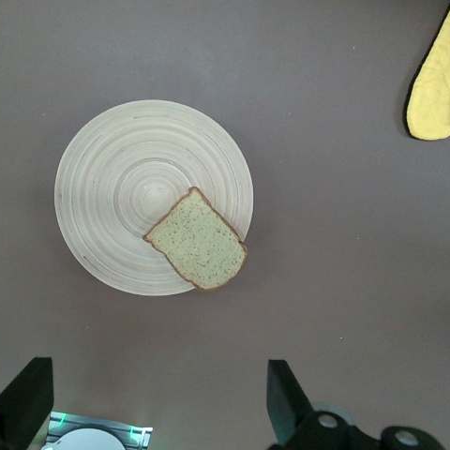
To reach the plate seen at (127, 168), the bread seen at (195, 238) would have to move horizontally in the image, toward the left.
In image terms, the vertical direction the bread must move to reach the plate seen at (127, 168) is up.
